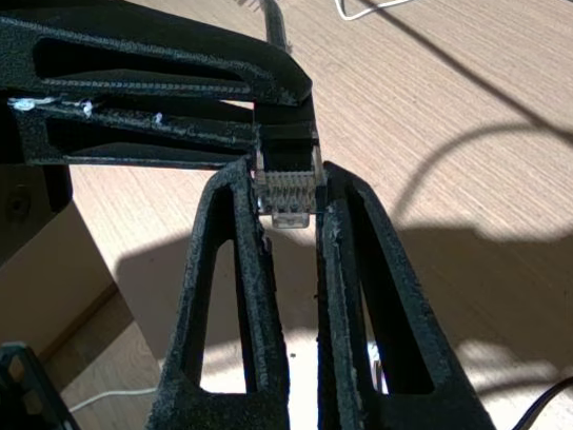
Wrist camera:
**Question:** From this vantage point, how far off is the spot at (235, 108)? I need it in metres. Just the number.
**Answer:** 0.135

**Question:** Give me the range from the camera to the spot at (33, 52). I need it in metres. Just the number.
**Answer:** 0.133

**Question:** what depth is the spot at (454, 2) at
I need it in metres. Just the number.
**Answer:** 0.562

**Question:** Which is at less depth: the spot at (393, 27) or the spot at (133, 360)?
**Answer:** spot at (393, 27)

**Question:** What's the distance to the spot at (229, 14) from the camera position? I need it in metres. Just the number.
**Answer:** 0.708

